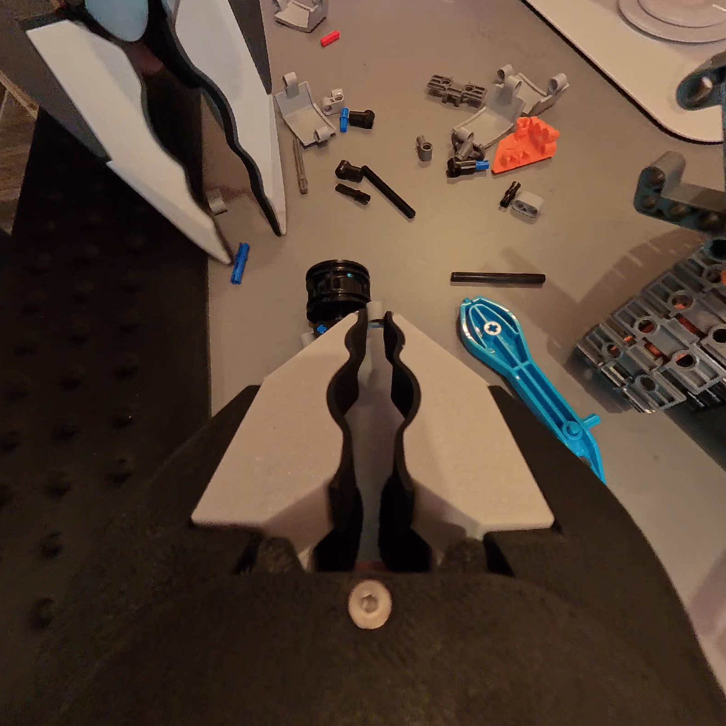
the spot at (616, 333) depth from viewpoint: 13.5 cm.
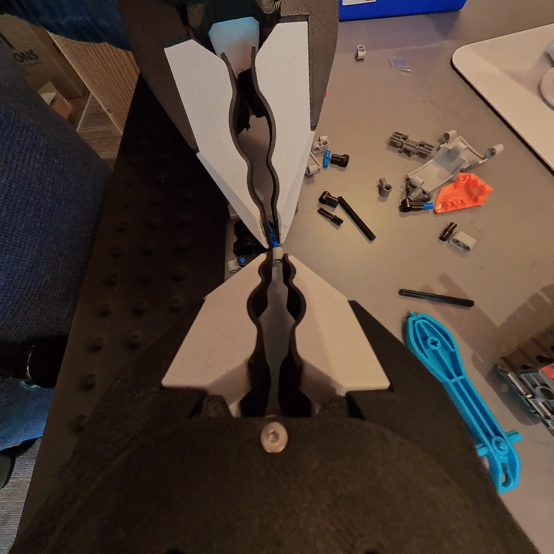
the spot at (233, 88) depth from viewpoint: 10.7 cm.
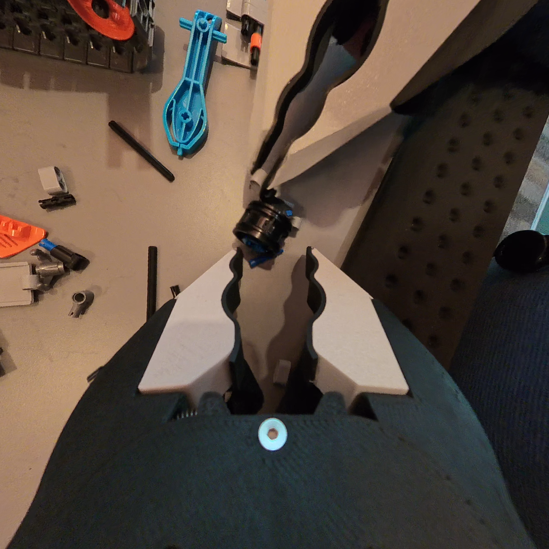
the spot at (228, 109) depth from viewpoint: 15.7 cm.
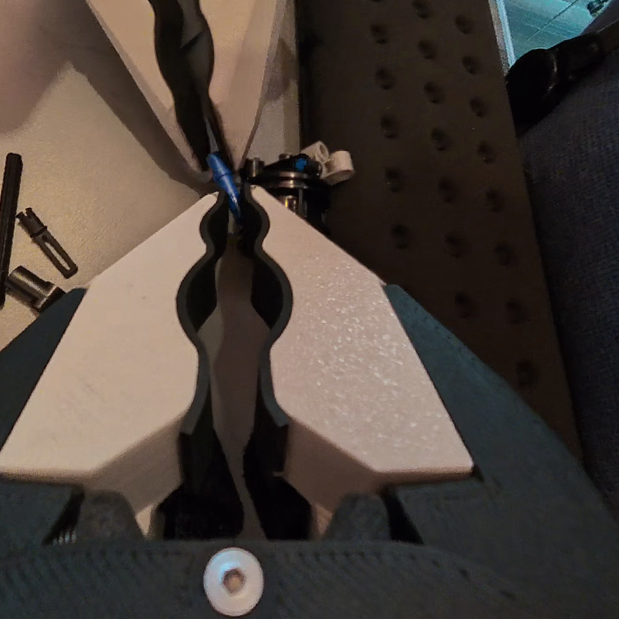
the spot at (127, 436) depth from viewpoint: 6.7 cm.
